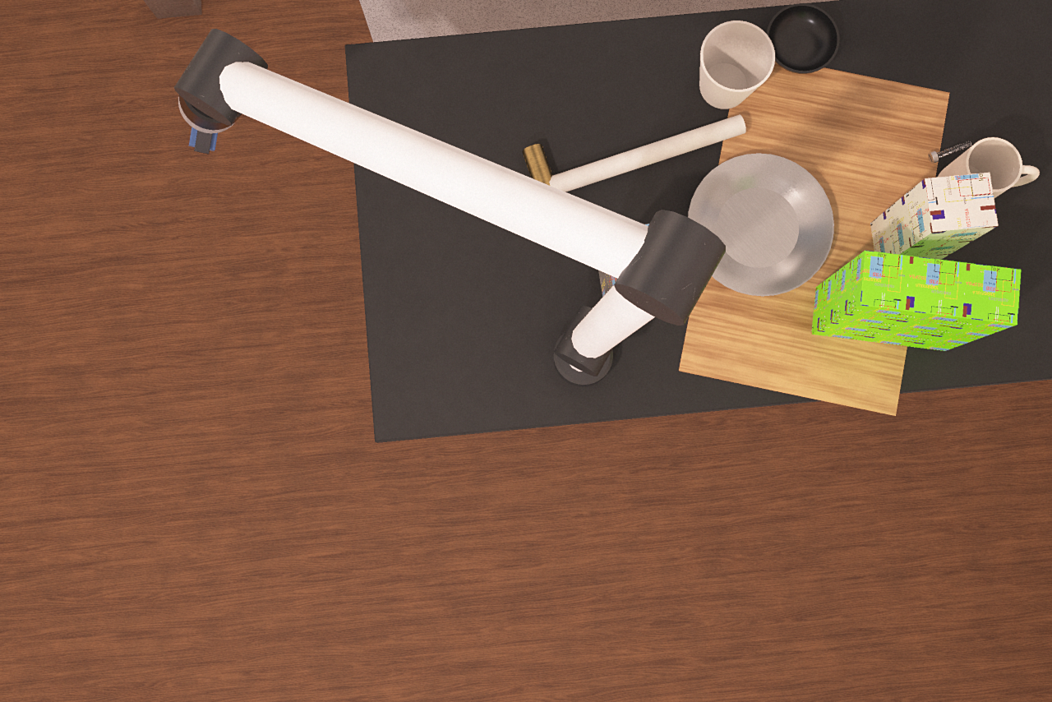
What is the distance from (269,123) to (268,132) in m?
1.533

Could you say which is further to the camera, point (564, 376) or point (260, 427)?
point (260, 427)

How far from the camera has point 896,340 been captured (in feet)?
4.550

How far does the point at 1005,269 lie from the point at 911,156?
286 millimetres

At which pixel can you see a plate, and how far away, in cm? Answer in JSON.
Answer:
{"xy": [765, 223], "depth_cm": 143.3}

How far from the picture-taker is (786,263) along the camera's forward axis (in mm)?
1423

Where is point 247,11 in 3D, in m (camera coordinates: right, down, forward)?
(-0.602, -0.734, 2.442)

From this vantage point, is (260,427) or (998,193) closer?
(998,193)

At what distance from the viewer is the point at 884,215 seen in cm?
137.9

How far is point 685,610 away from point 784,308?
102.5cm

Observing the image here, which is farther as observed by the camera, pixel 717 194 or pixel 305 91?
pixel 717 194

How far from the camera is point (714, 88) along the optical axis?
54.26 inches

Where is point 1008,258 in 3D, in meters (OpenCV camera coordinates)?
(0.612, -0.117, 1.432)

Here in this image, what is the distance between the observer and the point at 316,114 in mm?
900

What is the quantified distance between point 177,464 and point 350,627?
0.486 m

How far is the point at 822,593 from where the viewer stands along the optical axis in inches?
89.56

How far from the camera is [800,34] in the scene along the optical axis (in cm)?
146.6

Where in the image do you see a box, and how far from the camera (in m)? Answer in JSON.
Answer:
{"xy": [937, 217], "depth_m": 1.232}

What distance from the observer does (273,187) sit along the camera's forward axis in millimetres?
2389
